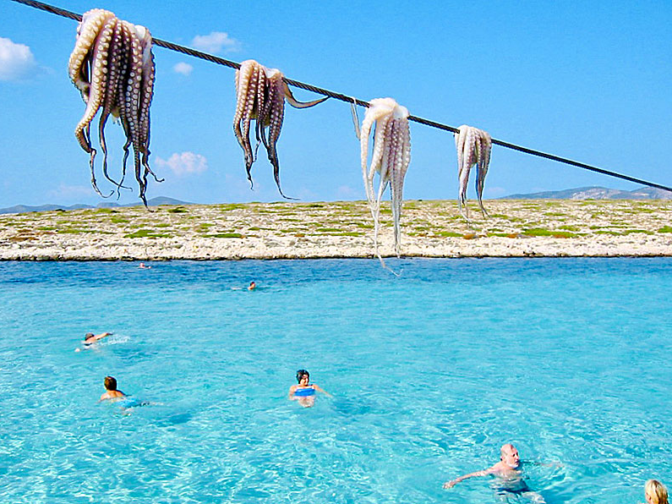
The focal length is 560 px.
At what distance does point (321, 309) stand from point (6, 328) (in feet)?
47.2

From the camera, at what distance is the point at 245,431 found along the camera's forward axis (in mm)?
13914

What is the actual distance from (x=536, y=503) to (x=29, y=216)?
64.4 metres

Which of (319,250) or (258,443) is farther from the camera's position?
(319,250)

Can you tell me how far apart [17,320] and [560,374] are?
78.0 ft

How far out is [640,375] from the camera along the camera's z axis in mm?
17979

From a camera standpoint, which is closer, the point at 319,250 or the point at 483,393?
the point at 483,393

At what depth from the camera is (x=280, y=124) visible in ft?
15.8

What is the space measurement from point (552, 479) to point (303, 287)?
23.8 meters

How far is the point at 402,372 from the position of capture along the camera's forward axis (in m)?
18.5

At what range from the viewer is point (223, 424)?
14364mm

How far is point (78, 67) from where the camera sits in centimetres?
393

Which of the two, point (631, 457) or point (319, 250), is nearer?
point (631, 457)

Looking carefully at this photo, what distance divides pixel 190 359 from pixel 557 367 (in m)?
12.9

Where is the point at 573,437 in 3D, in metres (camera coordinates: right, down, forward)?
(5.63, 4.39, 13.17)

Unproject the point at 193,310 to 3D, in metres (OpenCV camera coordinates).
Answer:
(-7.24, 2.99, 28.49)

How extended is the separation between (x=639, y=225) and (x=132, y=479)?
52753 millimetres

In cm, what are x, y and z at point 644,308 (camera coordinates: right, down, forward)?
(1570, 286, 2828)

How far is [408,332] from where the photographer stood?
23885 mm

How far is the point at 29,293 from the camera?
32.6 meters

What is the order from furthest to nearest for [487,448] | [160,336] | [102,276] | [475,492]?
1. [102,276]
2. [160,336]
3. [487,448]
4. [475,492]

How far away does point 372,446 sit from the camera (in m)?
12.9

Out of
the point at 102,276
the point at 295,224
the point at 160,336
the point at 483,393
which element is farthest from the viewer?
the point at 295,224
